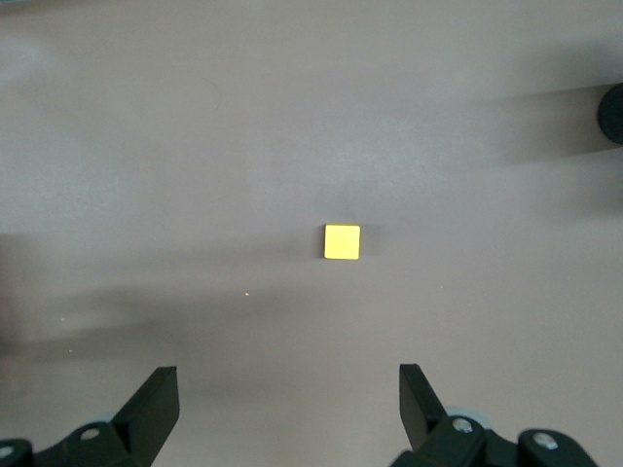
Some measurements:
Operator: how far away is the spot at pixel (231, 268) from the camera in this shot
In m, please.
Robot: 0.605 metres.
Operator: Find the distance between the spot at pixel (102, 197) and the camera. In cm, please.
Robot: 60.0 centimetres.
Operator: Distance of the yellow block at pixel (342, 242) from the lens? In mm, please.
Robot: 546 millimetres.
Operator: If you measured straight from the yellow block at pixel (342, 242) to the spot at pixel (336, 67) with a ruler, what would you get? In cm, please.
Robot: 26.6 centimetres.
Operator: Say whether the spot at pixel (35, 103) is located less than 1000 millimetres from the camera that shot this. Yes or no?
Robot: Yes.
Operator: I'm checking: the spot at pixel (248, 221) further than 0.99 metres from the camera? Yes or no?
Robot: No.
